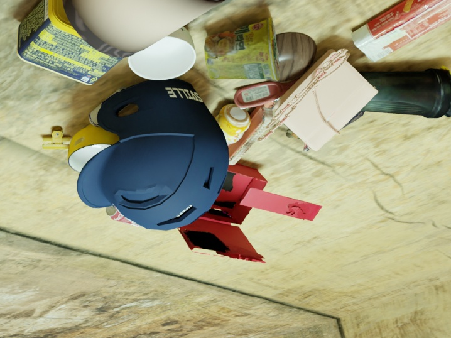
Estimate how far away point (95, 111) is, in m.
1.000
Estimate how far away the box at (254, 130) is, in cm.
114.4
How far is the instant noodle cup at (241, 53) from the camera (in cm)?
90.9
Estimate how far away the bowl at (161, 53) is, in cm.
88.5
